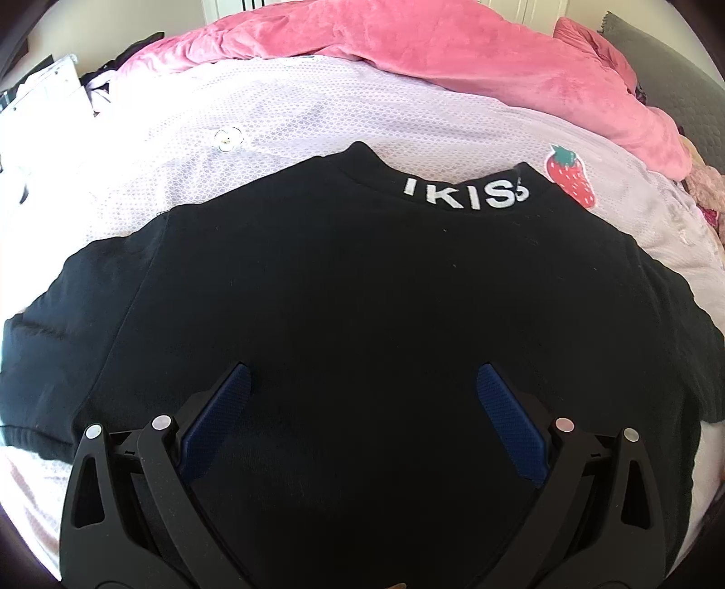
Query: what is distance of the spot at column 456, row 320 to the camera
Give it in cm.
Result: 12
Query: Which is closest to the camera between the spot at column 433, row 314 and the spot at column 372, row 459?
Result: spot at column 372, row 459
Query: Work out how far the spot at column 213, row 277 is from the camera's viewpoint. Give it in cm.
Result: 12
